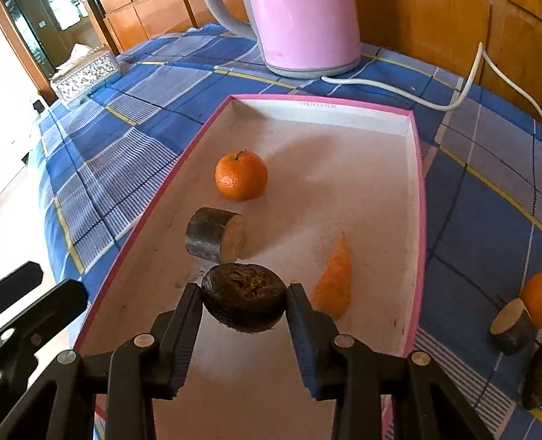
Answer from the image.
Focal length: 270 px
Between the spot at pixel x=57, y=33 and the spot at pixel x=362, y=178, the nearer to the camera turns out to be the spot at pixel x=362, y=178.
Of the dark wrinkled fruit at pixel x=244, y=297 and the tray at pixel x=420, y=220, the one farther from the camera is the tray.
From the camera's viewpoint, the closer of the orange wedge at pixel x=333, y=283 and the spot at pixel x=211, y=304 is the spot at pixel x=211, y=304.
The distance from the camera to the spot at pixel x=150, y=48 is 60 centimetres.
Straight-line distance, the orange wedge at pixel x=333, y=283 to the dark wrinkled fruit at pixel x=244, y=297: 6 centimetres.
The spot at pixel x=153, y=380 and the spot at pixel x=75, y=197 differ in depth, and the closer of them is the spot at pixel x=153, y=380.
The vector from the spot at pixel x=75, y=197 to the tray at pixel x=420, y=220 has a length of 35 centimetres.
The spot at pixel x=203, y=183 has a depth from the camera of 23 centimetres.
